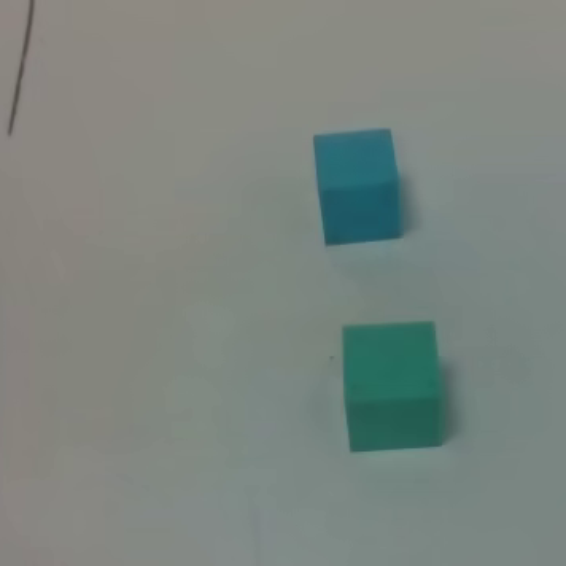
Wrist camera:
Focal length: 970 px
Grasp planning: width of the blue cube at (355, 162)?
(a) 0.5 in
(b) 0.9 in
(c) 1.5 in
(d) 0.3 in
Answer:
(c) 1.5 in
What does the green cube at (395, 404) measure across?
(a) 0.9 in
(b) 1.6 in
Answer:
(b) 1.6 in
For the green cube at (395, 404) and the blue cube at (355, 162), which is farther from the camera?
(a) the blue cube
(b) the green cube
Answer:
(a) the blue cube
